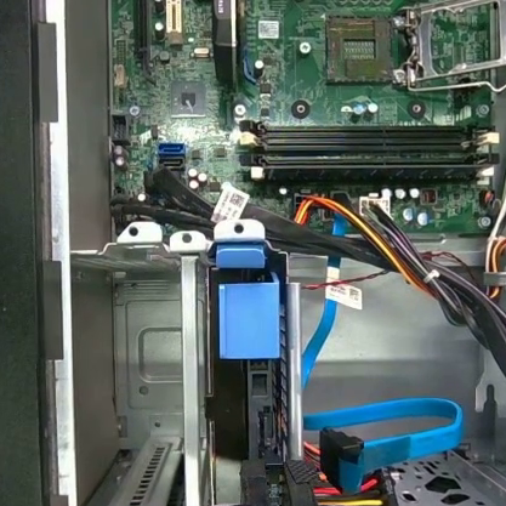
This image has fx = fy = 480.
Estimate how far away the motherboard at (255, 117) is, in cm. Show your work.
Actual size ≈ 24.6 cm
Opposite edges: (111, 117), (490, 117)
Apparent size = 490 - 111 = 379 px
Distance from the camera = focal length · actual size / apparent size = 480 · 24.6 / 379 = 31.2 cm
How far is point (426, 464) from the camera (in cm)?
31.6
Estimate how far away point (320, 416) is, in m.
0.222
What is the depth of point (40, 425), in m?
0.152
